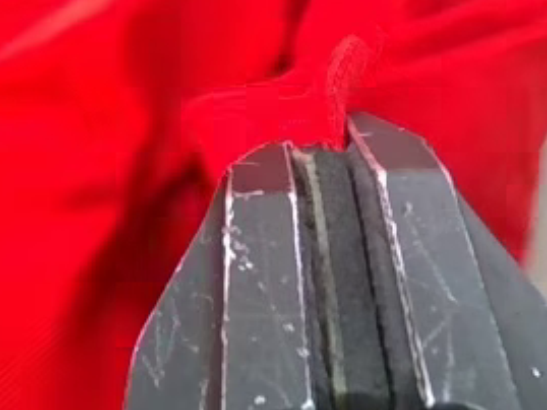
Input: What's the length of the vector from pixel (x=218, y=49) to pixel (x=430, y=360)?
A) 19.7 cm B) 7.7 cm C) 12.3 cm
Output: B
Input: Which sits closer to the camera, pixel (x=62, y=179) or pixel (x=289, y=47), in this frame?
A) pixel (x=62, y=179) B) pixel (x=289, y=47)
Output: A
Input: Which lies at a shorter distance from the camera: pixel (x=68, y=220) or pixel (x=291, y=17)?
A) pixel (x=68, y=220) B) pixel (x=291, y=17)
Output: A
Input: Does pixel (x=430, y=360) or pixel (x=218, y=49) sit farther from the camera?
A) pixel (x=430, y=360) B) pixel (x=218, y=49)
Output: B
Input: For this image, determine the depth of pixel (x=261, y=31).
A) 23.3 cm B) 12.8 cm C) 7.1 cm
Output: B
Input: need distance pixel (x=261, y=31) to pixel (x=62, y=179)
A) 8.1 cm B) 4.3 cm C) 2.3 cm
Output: B
